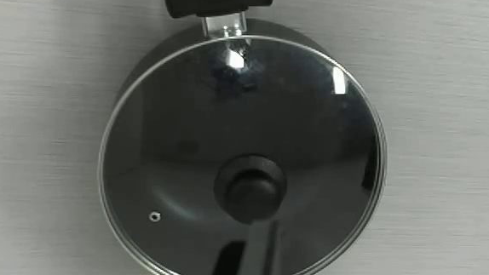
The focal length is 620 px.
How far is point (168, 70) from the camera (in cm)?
50.2
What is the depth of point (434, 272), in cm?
77.5
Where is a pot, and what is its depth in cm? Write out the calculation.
Pixel: (241, 146)
Opposite edges: (126, 81), (381, 183)
Span in pixels = √((381 − 126)² + (183 − 81)²) = 275 px
Actual span ≈ 23.0 cm
Depth = focal length × actual span / span in pixels = 620 × 23.0 / 275 = 51.9 cm
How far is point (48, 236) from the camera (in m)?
0.66
